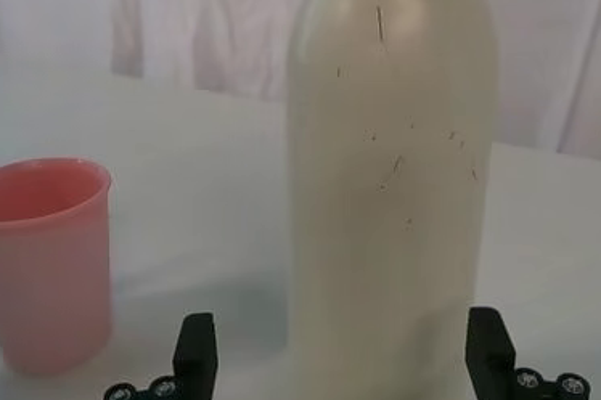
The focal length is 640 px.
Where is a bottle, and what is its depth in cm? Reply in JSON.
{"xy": [392, 66], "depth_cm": 17.1}
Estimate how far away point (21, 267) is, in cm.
26.3
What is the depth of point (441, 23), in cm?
17.2
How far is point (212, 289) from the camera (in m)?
0.354
